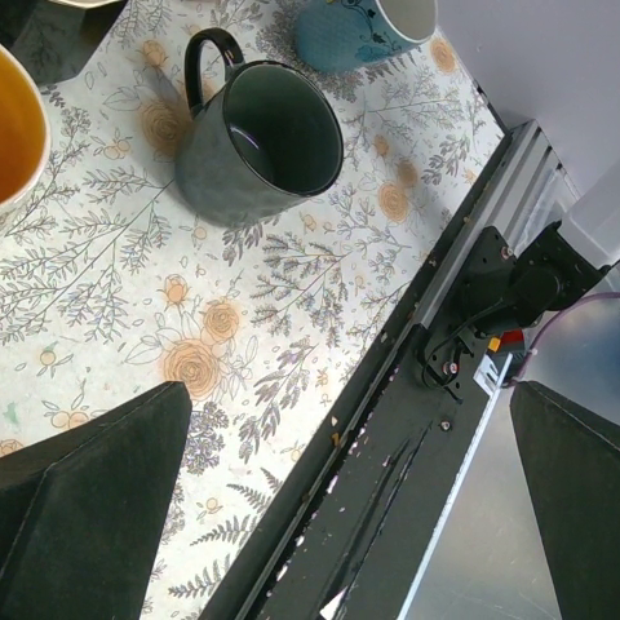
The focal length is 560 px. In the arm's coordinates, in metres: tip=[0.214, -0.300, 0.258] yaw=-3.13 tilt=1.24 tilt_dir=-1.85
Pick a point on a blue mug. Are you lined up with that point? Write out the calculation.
Blue mug: at (357, 32)
Spot straight below the gripper: (92, 425)
Offset right in the picture ≈ 0.130 m
Offset up in the picture ≈ 0.297 m
Picture right, in the arm's axes = (cos(yaw), sin(yaw)) = (cos(-3.13), sin(-3.13)) = (-1.000, -0.012)
Picture up, in the arm's axes = (-sin(yaw), cos(yaw)) = (0.012, -1.000)
Move = offset right × picture right + offset up × picture up = 0.130 × (-1.000, -0.012) + 0.297 × (0.012, -1.000) = (-0.126, -0.299) m
New position = tip + move = (0.214, -0.300) + (-0.126, -0.299) = (0.088, -0.599) m
Distance to move = √((-0.126)² + (-0.299)²) = 0.324 m
Lined up (within 0.02 m)? 0.324 ≥ 0.02, so no
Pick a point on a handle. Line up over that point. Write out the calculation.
Handle: at (216, 35)
Spot straight below the gripper: (92, 425)
Offset right in the picture ≈ 0.021 m
Offset up in the picture ≈ 0.236 m
Picture right, in the arm's axes = (cos(yaw), sin(yaw)) = (cos(-3.13), sin(-3.13)) = (-1.000, -0.012)
Picture up, in the arm's axes = (-sin(yaw), cos(yaw)) = (0.012, -1.000)
Move = offset right × picture right + offset up × picture up = 0.021 × (-1.000, -0.012) + 0.236 × (0.012, -1.000) = (-0.018, -0.236) m
New position = tip + move = (0.214, -0.300) + (-0.018, -0.236) = (0.196, -0.536) m
Distance to move = √((-0.018)² + (-0.236)²) = 0.237 m
Lined up before the move (within 0.02 m)? 0.237 ≥ 0.02, so no
